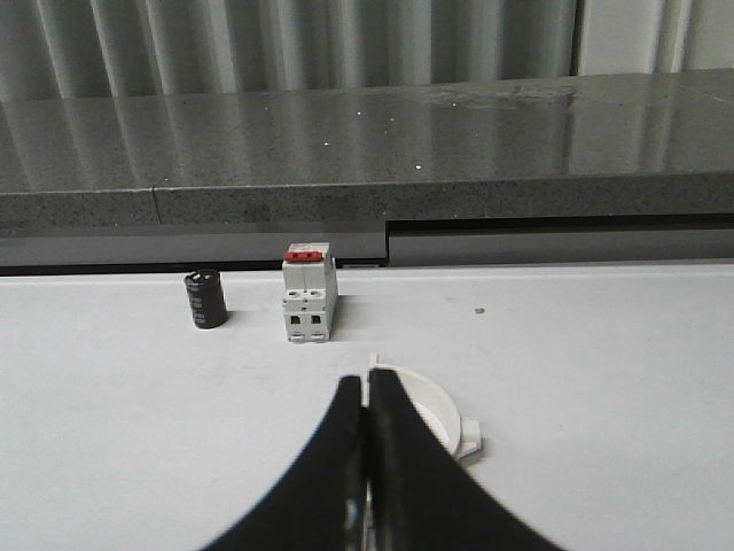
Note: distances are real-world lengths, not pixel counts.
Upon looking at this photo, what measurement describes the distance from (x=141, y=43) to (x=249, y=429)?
37.70 inches

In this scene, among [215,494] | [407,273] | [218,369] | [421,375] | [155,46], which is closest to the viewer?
[215,494]

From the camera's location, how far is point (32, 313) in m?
0.54

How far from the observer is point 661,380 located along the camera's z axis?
0.41m

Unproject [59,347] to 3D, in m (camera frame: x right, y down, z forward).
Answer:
(-0.261, 0.073, 0.489)

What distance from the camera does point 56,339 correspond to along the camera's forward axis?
19.71 inches

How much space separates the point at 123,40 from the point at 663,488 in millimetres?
1129

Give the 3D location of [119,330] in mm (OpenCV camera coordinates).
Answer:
(-218, 61, 509)

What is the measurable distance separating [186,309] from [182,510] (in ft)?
0.79

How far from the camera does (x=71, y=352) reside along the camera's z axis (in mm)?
480

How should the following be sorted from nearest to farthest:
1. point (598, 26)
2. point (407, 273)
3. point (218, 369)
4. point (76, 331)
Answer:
1. point (218, 369)
2. point (76, 331)
3. point (407, 273)
4. point (598, 26)

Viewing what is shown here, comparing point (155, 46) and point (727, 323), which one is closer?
point (727, 323)

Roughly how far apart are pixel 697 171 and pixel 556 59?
0.58 meters

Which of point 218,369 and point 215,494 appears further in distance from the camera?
point 218,369

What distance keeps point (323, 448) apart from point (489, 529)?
2.9 centimetres

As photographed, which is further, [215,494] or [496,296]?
[496,296]

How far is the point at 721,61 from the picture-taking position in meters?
1.01

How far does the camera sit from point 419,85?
3.478ft

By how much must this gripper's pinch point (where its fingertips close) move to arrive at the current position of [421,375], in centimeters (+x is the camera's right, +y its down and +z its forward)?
(3.8, 4.7, 27.7)

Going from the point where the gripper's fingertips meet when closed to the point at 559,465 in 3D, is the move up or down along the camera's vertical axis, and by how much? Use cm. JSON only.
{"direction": "down", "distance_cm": 9.0}

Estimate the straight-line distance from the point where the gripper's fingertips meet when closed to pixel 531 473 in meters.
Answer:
0.26

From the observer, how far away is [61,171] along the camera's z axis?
2.070 ft

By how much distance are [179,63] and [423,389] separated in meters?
0.93

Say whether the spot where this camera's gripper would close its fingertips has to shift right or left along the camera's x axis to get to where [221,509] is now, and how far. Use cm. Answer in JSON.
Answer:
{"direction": "left", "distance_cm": 8.4}

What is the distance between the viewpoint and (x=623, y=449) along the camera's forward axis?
35.0cm

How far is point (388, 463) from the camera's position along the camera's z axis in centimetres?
8.2

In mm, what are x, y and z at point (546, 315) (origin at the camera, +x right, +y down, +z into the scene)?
(159, 46, 491)
